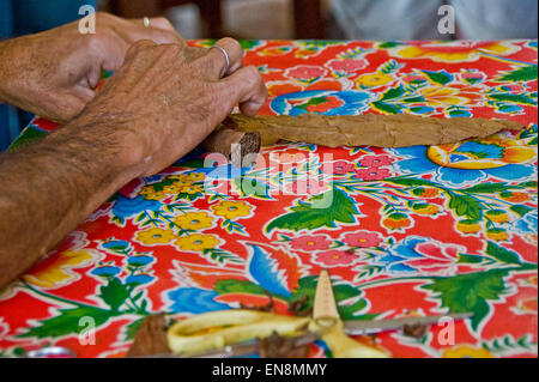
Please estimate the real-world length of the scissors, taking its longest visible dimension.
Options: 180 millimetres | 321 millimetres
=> 180 millimetres
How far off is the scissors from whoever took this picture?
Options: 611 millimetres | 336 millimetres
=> 611 millimetres
